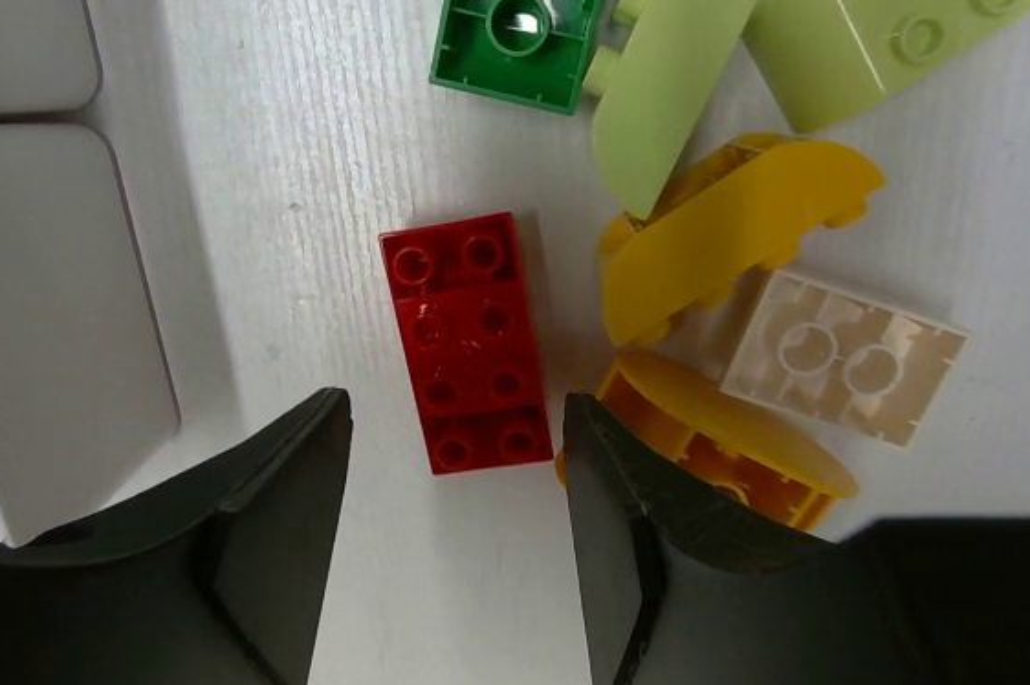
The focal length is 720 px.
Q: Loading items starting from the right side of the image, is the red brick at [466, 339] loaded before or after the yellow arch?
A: After
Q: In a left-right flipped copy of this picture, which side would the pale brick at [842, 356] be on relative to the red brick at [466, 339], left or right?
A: Left
